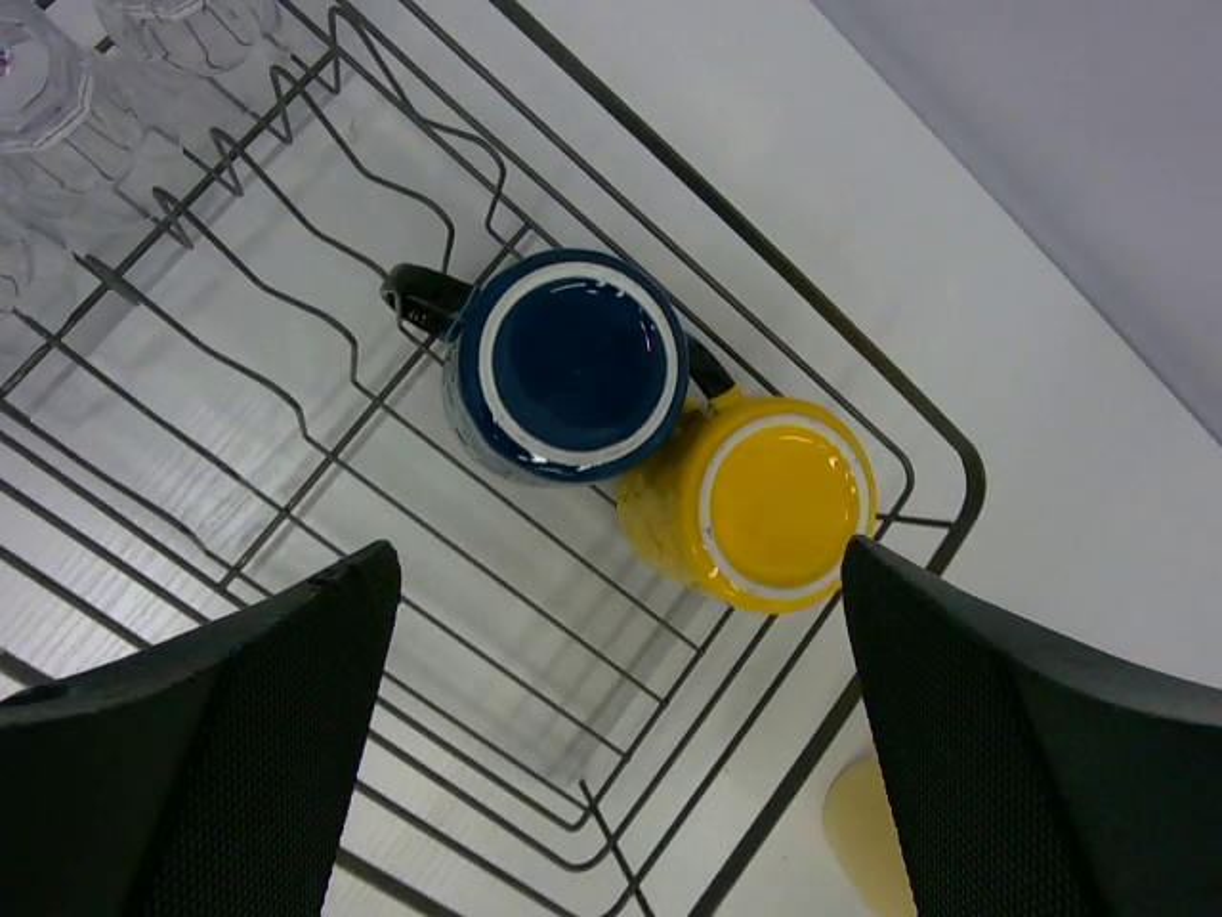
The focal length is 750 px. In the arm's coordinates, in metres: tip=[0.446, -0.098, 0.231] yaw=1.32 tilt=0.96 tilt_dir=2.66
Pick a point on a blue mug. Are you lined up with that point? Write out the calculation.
Blue mug: pixel (573, 365)
Spot straight below the gripper: (481, 520)
Offset right in the image ≈ 0.019 m
Offset up in the image ≈ 0.056 m
Image right, in the arm's axes = (cos(yaw), sin(yaw)) = (cos(1.32), sin(1.32)) = (0.248, 0.969)
Image up, in the arm's axes = (-sin(yaw), cos(yaw)) = (-0.969, 0.248)
Move = offset right · image right + offset up · image up = 0.019 · (0.248, 0.969) + 0.056 · (-0.969, 0.248) = (-0.050, 0.032) m
Goal = tip + move = (0.446, -0.098) + (-0.050, 0.032) = (0.396, -0.066) m
Length of the move = √((-0.050)² + 0.032²) = 0.059 m
Lined up (within 0.02 m)? 0.059 ≥ 0.02, so no
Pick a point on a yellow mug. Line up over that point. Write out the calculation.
Yellow mug: pixel (772, 501)
Spot straight below the gripper: (481, 520)
Offset right in the image ≈ 0.095 m
Offset up in the image ≈ 0.009 m
Image right, in the arm's axes = (cos(yaw), sin(yaw)) = (cos(1.32), sin(1.32)) = (0.248, 0.969)
Image up, in the arm's axes = (-sin(yaw), cos(yaw)) = (-0.969, 0.248)
Move = offset right · image right + offset up · image up = 0.095 · (0.248, 0.969) + 0.009 · (-0.969, 0.248) = (0.015, 0.094) m
Goal = tip + move = (0.446, -0.098) + (0.015, 0.094) = (0.461, -0.004) m
Length of the move = √(0.015² + 0.094²) = 0.095 m
Lined up before moving (within 0.02 m)? 0.095 ≥ 0.02, so no
